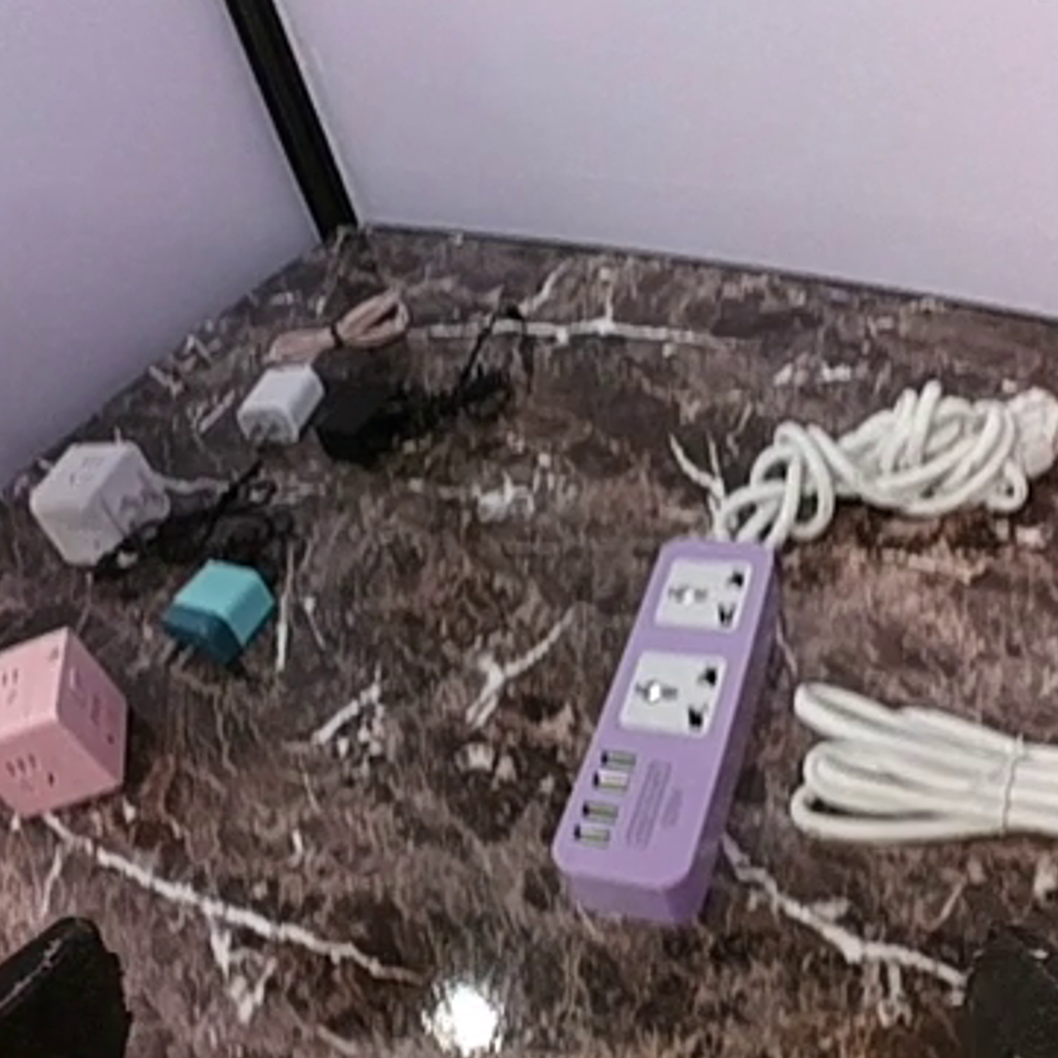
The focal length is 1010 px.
If the camera pans right, does the teal plug leave the frame earlier or later than whatever is at the centre right now? -> Earlier.
In a coordinate system for this image where y increases upward, would the teal plug get a lower y value than the purple power strip? -> No.
To shift a digital zoom from framing the purple power strip to framing the pink socket cube at pixel 39,719, which horizontal direction must the view pan in the image, left or right? -> Left.
If you traced a finger across the picture starting from its left side, would it hit the purple power strip after the pink socket cube at pixel 39,719? -> Yes.
If the two objects were actually the same size, which would look smaller in the image, the teal plug or the purple power strip? -> The teal plug.
Which side should I shove the teal plug from, right or left, so it slides out of the frame across the more distant side edge? -> Left.
